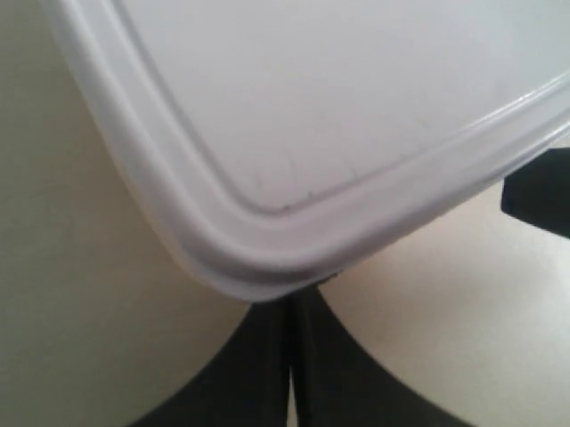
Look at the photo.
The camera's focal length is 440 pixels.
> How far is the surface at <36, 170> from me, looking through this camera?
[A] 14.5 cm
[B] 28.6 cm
A
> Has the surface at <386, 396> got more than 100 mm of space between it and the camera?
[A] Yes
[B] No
B
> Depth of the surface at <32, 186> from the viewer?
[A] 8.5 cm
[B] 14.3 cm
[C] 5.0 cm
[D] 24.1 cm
B
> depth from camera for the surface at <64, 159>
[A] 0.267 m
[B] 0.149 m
B
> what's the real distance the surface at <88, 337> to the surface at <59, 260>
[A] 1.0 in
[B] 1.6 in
A
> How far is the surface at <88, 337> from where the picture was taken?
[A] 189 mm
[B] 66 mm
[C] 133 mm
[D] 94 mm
C
